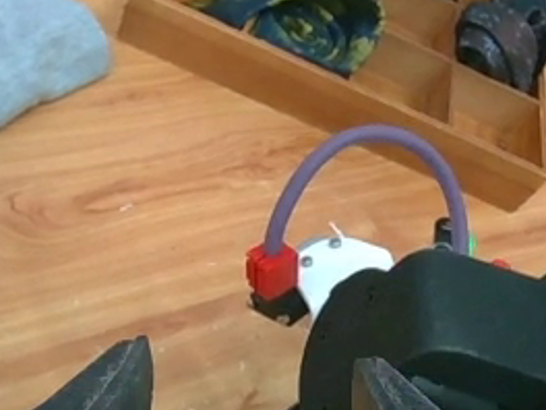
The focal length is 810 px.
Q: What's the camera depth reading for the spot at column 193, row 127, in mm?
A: 588
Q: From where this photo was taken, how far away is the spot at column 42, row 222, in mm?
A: 489
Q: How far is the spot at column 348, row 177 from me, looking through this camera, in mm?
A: 620
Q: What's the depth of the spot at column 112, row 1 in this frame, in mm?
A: 637
